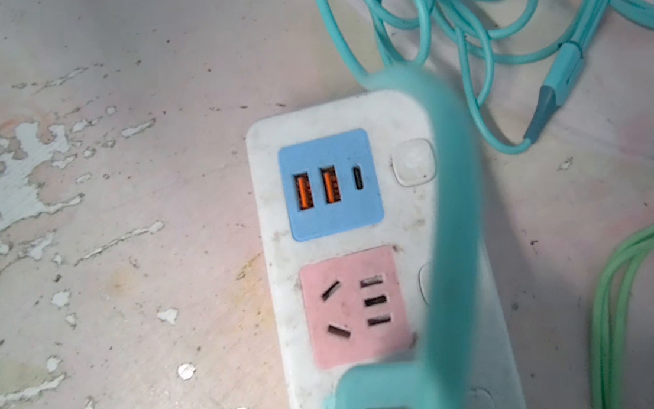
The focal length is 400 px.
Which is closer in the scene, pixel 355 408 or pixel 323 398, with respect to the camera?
pixel 355 408

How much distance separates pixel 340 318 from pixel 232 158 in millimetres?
99

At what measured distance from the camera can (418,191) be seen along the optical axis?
12.7 centimetres

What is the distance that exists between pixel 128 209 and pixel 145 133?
34 mm

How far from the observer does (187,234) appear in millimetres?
187

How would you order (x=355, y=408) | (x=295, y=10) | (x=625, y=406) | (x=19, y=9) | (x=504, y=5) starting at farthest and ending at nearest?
(x=19, y=9) → (x=295, y=10) → (x=504, y=5) → (x=625, y=406) → (x=355, y=408)

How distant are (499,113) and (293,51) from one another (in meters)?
0.10

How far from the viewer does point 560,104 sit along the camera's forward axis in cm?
16.3

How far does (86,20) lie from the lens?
22.1 centimetres

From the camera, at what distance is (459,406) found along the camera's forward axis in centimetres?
7.2

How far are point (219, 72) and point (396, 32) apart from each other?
8.4 cm

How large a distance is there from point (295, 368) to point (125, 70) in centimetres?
16.1

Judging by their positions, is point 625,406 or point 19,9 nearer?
point 625,406

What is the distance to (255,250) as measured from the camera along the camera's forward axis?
179mm

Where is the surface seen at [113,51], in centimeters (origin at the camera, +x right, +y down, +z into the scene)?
(-9.8, -6.6, 21.4)

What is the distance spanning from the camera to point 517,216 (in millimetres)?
159

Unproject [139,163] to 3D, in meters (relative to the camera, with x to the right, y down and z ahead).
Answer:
(-0.082, -0.016, 0.199)

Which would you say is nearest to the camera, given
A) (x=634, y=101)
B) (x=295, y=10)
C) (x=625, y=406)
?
(x=625, y=406)

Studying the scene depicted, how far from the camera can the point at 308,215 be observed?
0.426ft

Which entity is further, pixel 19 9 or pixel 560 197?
pixel 19 9

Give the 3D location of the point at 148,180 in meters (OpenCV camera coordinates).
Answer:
(-0.077, -0.009, 0.196)

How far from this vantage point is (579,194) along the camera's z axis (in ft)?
0.51

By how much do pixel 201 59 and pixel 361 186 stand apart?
11.6 centimetres
